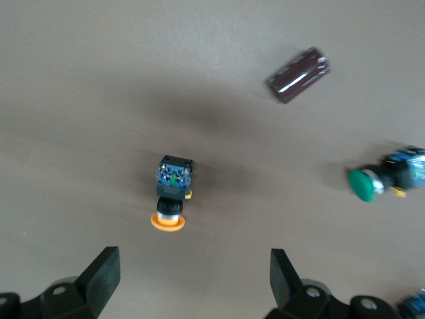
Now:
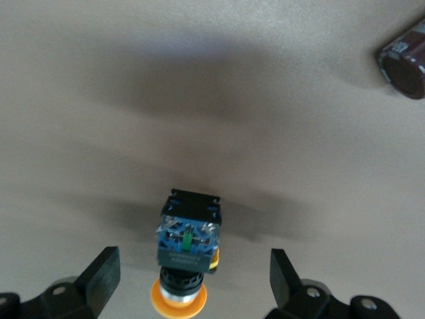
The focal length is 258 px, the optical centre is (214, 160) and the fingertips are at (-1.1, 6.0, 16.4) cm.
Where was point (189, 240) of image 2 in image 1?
[173, 179]
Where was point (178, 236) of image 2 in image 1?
[168, 177]
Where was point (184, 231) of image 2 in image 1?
[171, 173]
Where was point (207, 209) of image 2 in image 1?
[184, 162]
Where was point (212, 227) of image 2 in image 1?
[187, 171]
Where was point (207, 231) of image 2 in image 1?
[184, 174]
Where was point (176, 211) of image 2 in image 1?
[167, 161]
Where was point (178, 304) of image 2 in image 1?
[167, 221]
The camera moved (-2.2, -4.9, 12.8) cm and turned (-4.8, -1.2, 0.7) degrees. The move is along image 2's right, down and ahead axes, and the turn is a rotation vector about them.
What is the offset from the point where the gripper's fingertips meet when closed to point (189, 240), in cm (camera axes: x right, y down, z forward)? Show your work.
Same point in image 1: (173, 179)
Lens distortion: small
Without the rotation = (173, 179) rotated by (4.8, 1.2, -0.7) degrees = (179, 158)
Parallax in y = 158 - 240 = -82 px
Pixels from centre = 158 - 160 = -2 px
Depth = (focal length * move down - pixels from centre * move ahead) / parallax = (258 * (-4.9) - (-2) * 12.8) / (-82) = (-1264.2 - (-25.6)) / (-82) = -1238.6 / (-82) = 15.1 cm
Right of the camera = (x - centre x) * depth / focal length = (189 - 214) * 15.1 / 258 = -1.5 cm
Down from the camera = (y - centre y) * depth / focal length = (240 - 160) * 15.1 / 258 = 4.7 cm
Offset = (right, down, depth) - fingertips = (-1.5, 4.7, 15.1) - (-1.1, 6.0, 16.4) = (-0.4, -1.3, -1.3) cm
Between the fingers? maybe
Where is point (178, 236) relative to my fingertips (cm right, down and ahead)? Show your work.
Same point in image 1: (168, 177)
Lens distortion: small
Without the rotation = (168, 177) rotated by (4.8, 1.2, -0.7) degrees = (174, 156)
Parallax in y = 156 - 236 = -80 px
Pixels from centre = 156 - 160 = -4 px
Depth = (focal length * move down - pixels from centre * move ahead) / parallax = (258 * (-4.9) - (-4) * 12.8) / (-80) = (-1264.2 - (-51.2)) / (-80) = -1213 / (-80) = 15.2 cm
Right of the camera = (x - centre x) * depth / focal length = (178 - 214) * 15.2 / 258 = -2.1 cm
Down from the camera = (y - centre y) * depth / focal length = (236 - 160) * 15.2 / 258 = 4.5 cm
Offset = (right, down, depth) - fingertips = (-2.1, 4.5, 15.2) - (-1.1, 6.0, 16.4) = (-1.0, -1.5, -1.2) cm
Between the fingers? maybe
